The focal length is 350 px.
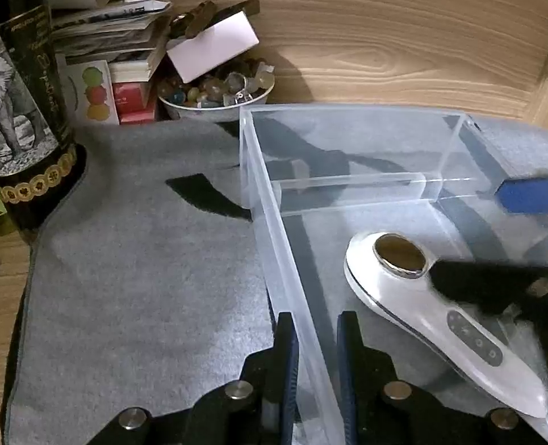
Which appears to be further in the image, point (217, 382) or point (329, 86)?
point (329, 86)

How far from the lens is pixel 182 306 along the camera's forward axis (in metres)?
0.191

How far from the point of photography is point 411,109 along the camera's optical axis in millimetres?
215

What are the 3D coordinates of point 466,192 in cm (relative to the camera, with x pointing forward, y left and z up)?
(22.7, -14.0, 2.3)

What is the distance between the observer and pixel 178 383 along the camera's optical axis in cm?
16.0

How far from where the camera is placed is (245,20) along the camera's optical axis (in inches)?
10.11

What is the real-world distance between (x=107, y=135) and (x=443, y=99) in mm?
408

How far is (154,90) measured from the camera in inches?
10.81

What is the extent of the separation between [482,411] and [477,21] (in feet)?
1.415

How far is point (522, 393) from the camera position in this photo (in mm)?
136

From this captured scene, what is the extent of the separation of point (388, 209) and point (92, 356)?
0.225 m

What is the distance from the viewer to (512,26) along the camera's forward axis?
0.332 metres

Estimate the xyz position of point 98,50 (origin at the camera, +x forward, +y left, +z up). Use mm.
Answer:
(208, 130, 123)

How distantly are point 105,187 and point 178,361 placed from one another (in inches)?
5.67

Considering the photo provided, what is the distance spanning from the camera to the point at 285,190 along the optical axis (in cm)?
23.8

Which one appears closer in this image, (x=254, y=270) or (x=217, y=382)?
(x=217, y=382)

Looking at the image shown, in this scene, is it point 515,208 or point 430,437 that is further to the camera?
point 515,208

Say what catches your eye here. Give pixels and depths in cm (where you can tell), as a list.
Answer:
- bin [272,221]: 13.9 cm
- grey felt mat [137,277]: 20.2 cm
- wine bottle [7,62]
